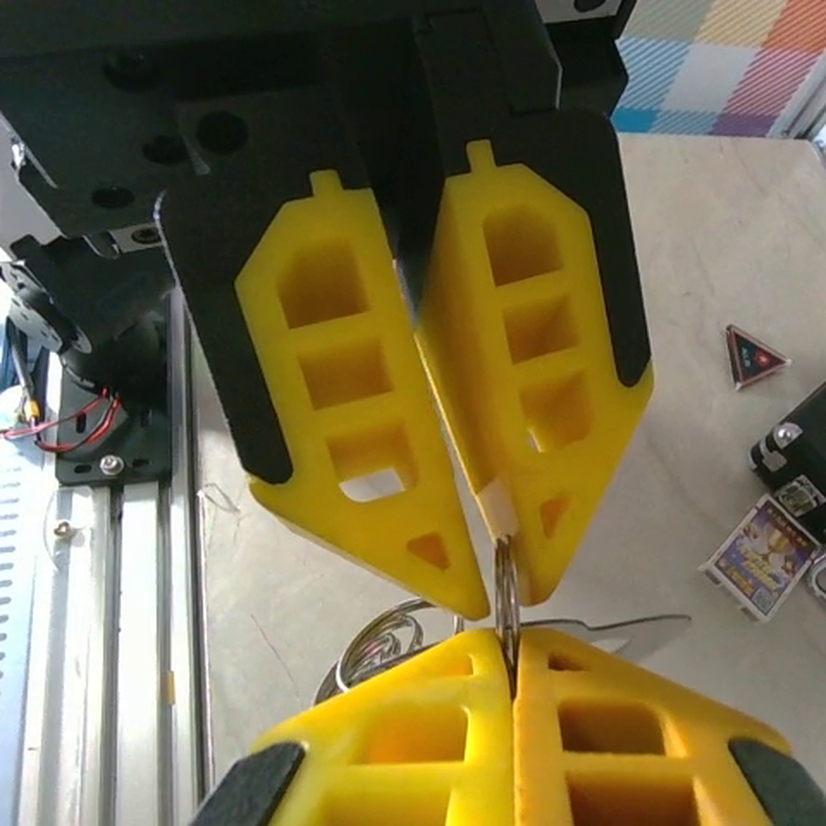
Which side of the photo, bottom or top, should a crop start from so that the small picture card seen at (756, 554) disappears before the dark red triangular badge?
Bottom.

Does the dark red triangular badge lie within pixel columns 0 to width / 2?
No.

If the camera had to face the dark red triangular badge squarely, which way would it rotate, right or left?
Right.

Turn the image a quarter turn counterclockwise. Which of the small picture card seen at (756, 554) or the dark red triangular badge would then be further right?
The small picture card.

Which half of the picture would contain the small picture card seen at (756, 554), left or right, after a flip that keeps the left and right edges where they are?
Right.

